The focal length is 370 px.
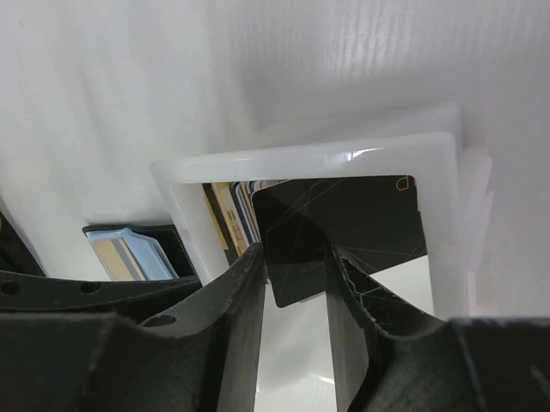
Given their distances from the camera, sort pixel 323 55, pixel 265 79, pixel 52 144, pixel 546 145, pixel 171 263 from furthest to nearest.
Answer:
pixel 52 144 > pixel 171 263 > pixel 265 79 > pixel 323 55 > pixel 546 145

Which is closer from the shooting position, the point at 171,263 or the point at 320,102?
the point at 320,102

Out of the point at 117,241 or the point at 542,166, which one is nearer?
the point at 542,166

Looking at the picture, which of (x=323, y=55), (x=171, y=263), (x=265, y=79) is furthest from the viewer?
(x=171, y=263)

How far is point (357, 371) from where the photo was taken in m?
0.066

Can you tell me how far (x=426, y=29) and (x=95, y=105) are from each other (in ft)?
0.809

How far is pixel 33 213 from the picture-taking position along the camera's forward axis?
46.8 cm

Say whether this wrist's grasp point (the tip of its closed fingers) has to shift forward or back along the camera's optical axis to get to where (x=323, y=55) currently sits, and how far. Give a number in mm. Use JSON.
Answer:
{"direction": "forward", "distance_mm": 28}

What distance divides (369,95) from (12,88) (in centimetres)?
33.4

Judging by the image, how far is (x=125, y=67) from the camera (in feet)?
0.837

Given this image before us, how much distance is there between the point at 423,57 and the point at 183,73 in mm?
142

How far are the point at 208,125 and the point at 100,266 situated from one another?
28.1 cm

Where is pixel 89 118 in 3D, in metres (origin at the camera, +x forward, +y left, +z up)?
(0.307, 0.148, 0.070)

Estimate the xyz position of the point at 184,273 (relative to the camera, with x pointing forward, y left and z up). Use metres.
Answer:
(0.313, 0.075, -0.056)

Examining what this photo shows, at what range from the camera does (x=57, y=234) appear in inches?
18.09

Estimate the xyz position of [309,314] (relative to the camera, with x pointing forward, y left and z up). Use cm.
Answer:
(28.0, -2.7, -8.2)

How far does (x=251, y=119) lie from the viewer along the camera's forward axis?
0.721 ft

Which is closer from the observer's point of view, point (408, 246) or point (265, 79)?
point (408, 246)

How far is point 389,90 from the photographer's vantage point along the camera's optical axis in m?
0.168

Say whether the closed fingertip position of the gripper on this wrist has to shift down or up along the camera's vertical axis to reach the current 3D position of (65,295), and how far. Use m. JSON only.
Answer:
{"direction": "down", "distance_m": 0.026}

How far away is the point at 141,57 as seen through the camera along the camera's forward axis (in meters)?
0.243

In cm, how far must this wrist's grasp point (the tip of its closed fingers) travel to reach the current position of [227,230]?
4.1

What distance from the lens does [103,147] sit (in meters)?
0.316

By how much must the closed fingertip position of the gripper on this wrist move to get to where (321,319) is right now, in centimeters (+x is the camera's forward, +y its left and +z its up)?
(12.4, -2.7, -6.7)

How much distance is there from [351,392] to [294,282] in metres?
0.080

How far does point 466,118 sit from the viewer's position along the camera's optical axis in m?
0.156

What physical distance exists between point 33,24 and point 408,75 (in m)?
0.280
